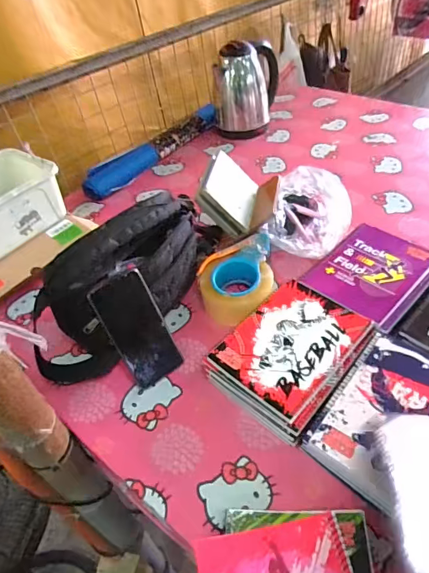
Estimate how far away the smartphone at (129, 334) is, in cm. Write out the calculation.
Opposite edges: (107, 276), (165, 376)
Real size across the line of sight ≈ 16.6 cm
Size in the image = √((165 - 107)² + (376 - 276)²) = 116 px
Focal length ≈ 410 px
Distance = focal length × real size / size in the image = 410 × 16.6 / 116 = 58.7 cm
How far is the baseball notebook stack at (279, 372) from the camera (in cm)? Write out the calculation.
Opposite edges: (326, 298), (247, 408)
Real size across the line of sight ≈ 19.6 cm
Size in the image = √((326 - 247)² + (408 - 298)²) = 135 px
Distance = focal length × real size / size in the image = 410 × 19.6 / 135 = 59.5 cm
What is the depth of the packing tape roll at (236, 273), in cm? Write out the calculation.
Opposite edges: (203, 302), (272, 269)
Real size across the line of sight ≈ 13.2 cm
Size in the image = √((272 - 203)² + (302 - 269)²) = 76 px
Distance = focal length × real size / size in the image = 410 × 13.2 / 76 = 71.2 cm
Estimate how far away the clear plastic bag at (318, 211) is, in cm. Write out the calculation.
Opposite edges: (307, 165), (307, 258)
Real size across the line of sight ≈ 17.9 cm
Size in the image = 258 - 165 = 93 px
Distance = focal length × real size / size in the image = 410 × 17.9 / 93 = 78.9 cm
